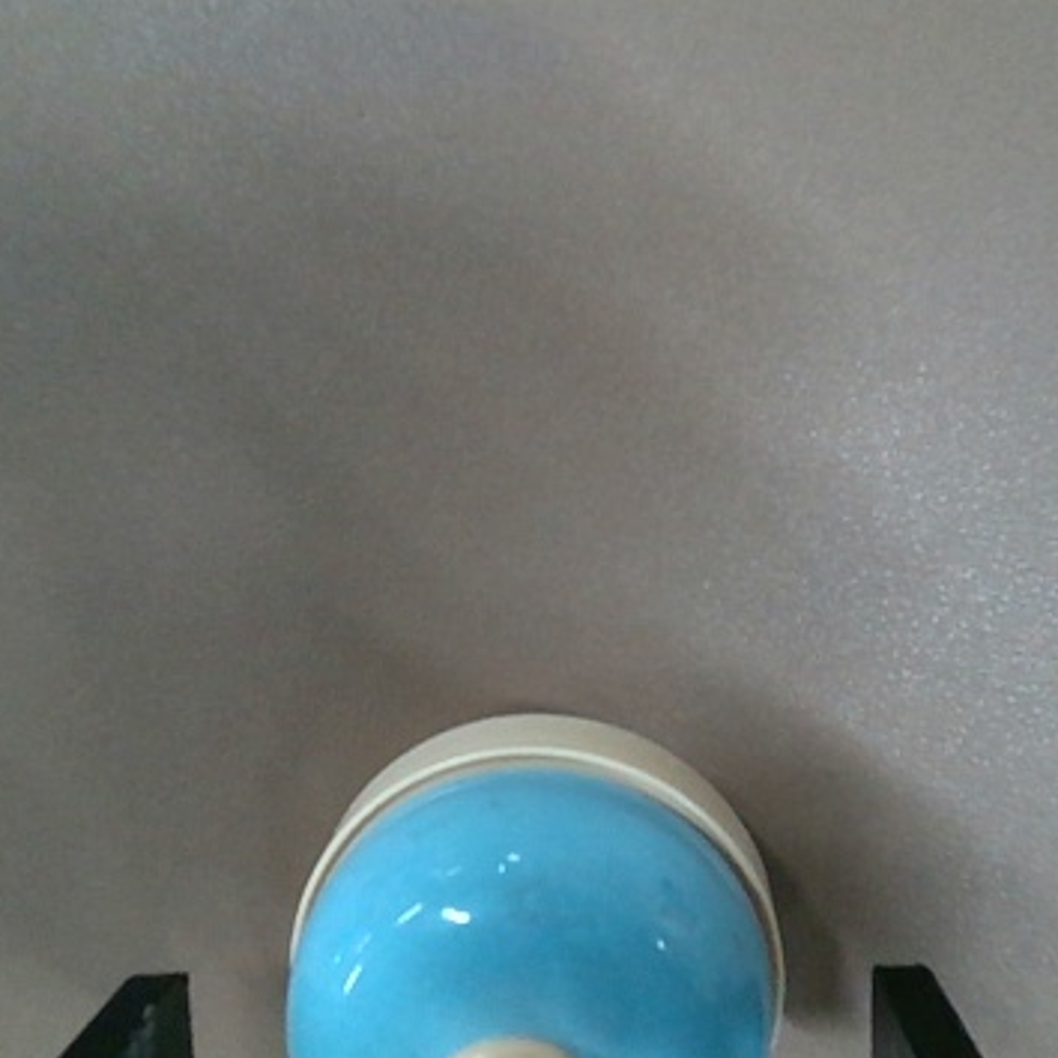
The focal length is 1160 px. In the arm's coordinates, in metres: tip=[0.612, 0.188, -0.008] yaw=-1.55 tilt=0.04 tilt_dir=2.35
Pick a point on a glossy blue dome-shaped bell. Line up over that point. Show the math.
Glossy blue dome-shaped bell: at (536, 975)
Going straight down, the gripper lands at: (531, 990)
Offset right in the image: about 0.004 m
Offset up in the image: about 0.024 m
Image right, in the arm's axes = (cos(yaw), sin(yaw)) = (cos(-1.55), sin(-1.55)) = (0.021, -1.000)
Image up, in the arm's axes = (-sin(yaw), cos(yaw)) = (1.000, 0.021)
Move = offset right * image right + offset up * image up = 0.004 * (0.021, -1.000) + 0.024 * (1.000, 0.021) = (0.024, -0.003) m
Goal = tip + move = (0.612, 0.188) + (0.024, -0.003) = (0.636, 0.185) m
Length of the move = sqrt(0.024^2 + (-0.003)^2) = 0.024 m
Lined up to begin with (within 0.02 m)? 0.024 >= 0.02, so no
